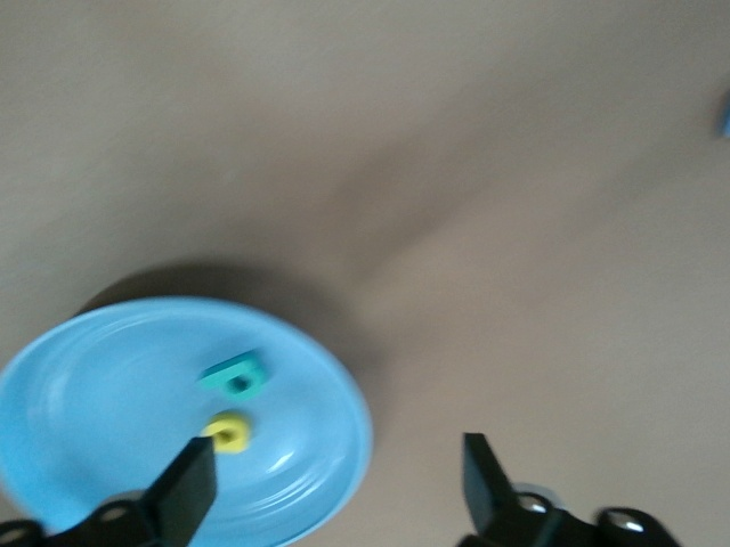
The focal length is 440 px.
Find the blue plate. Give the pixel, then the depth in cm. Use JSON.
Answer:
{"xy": [104, 376], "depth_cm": 23.7}

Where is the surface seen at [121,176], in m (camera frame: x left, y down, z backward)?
(0.111, -0.046, -0.198)

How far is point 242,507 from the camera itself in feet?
0.957

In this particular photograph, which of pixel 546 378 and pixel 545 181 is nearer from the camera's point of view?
pixel 545 181

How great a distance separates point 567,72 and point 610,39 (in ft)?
0.074

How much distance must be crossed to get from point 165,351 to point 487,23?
0.732ft

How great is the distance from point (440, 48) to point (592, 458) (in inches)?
11.97

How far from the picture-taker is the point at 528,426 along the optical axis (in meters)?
0.303

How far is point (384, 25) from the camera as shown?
18.3cm

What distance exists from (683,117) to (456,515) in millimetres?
302

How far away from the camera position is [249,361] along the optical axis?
23.6 cm

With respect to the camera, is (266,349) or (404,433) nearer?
(266,349)

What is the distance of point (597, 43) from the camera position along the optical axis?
0.197 meters

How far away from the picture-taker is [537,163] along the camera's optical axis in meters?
0.219

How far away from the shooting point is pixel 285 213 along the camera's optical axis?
0.215 meters

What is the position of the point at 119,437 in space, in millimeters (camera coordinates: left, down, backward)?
(146, 93, -257)

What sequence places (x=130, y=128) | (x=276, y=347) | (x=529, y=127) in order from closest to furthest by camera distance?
(x=130, y=128), (x=529, y=127), (x=276, y=347)

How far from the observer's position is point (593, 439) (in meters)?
0.318
